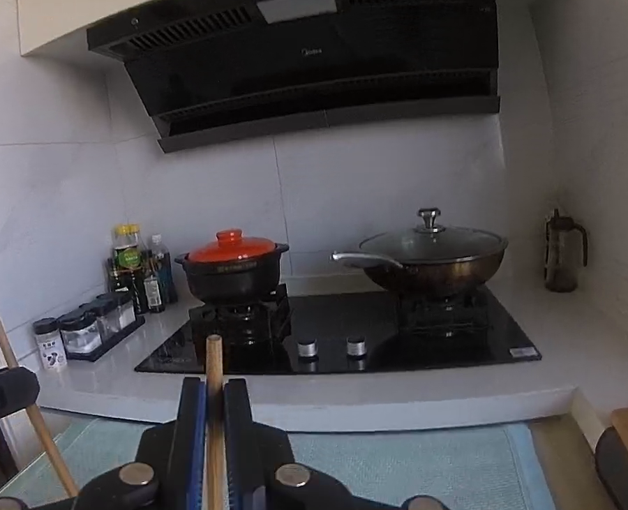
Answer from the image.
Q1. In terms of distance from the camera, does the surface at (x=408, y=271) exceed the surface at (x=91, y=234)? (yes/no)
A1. no

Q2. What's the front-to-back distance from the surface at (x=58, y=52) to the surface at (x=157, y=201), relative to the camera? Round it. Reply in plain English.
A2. About 36cm.

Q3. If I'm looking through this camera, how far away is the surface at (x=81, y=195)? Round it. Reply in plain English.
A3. Maybe 98cm.

